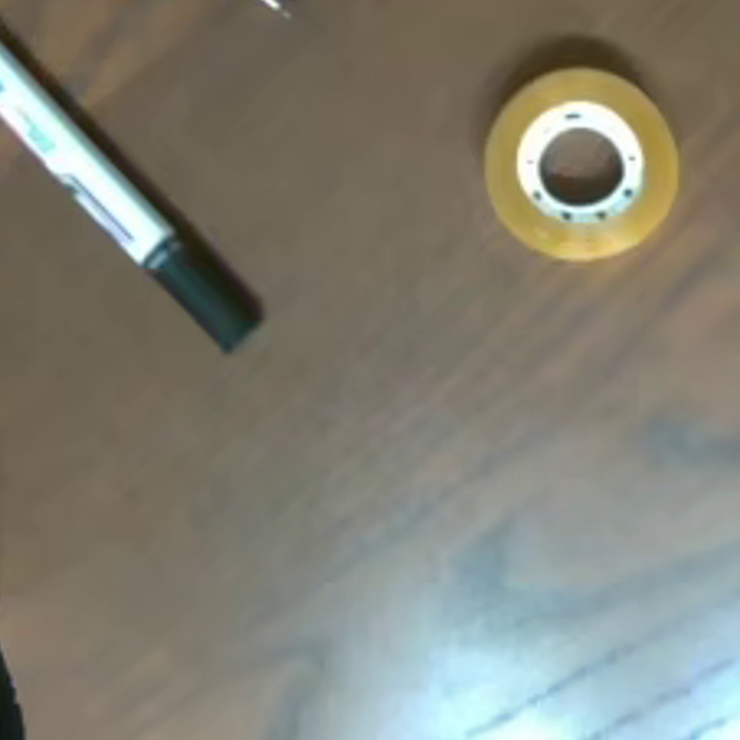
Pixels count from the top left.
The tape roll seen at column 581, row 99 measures 6 centimeters across.
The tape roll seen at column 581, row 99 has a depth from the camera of 31 centimeters.
